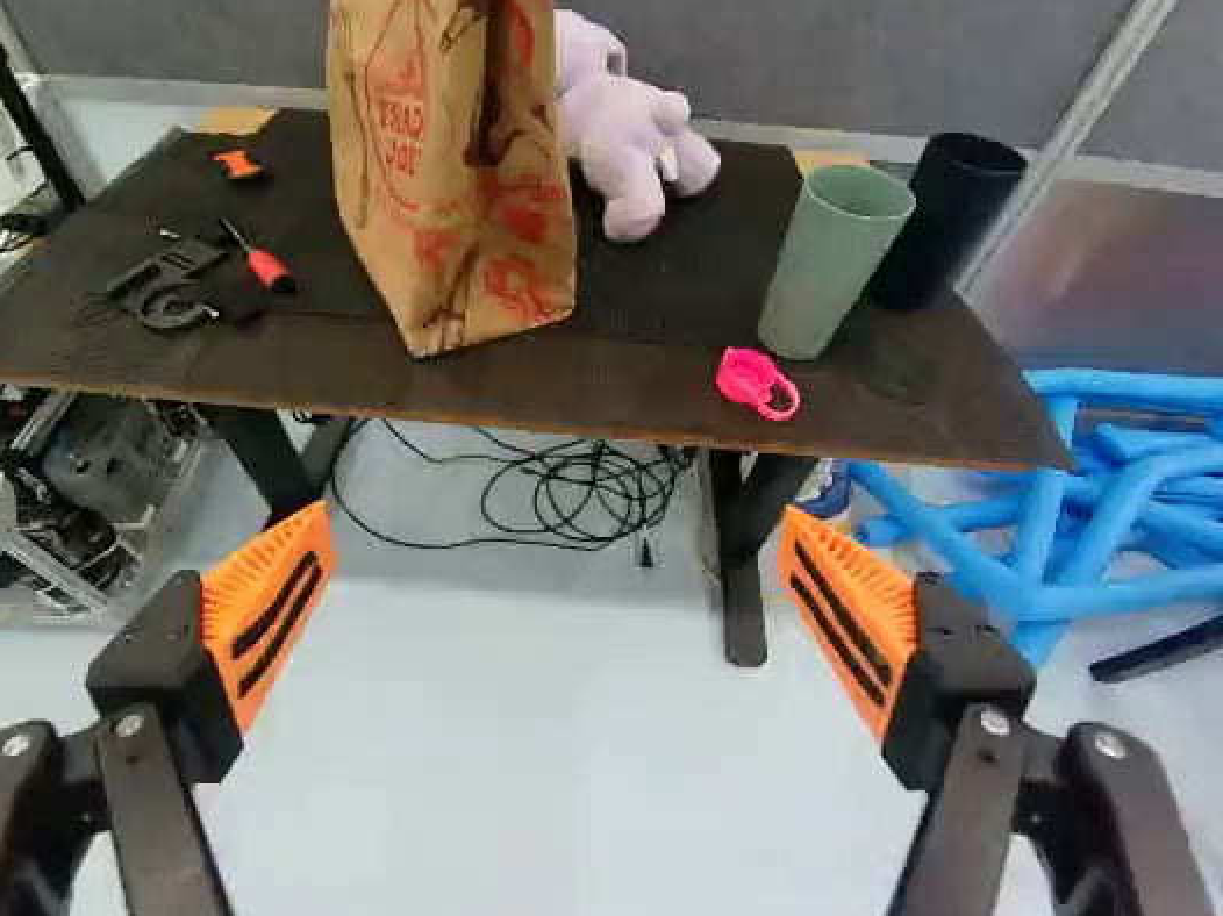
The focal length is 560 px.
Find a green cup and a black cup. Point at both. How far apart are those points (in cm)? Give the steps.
Green cup: pixel (831, 268), depth ~ 47.5 cm
Black cup: pixel (945, 222), depth ~ 54.3 cm
Gap across the image ~ 16.1 cm
Depth gap = 54.3 - 47.5 = 6.8 cm
Straight-line distance = sqrt(gap across the image**2 + depth gap**2) = sqrt(16.1**2 + 6.8**2) = 17.5 cm
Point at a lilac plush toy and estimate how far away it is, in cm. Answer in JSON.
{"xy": [628, 138], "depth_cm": 65.2}
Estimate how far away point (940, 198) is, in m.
0.533
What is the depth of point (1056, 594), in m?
0.912
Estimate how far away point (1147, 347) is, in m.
1.149
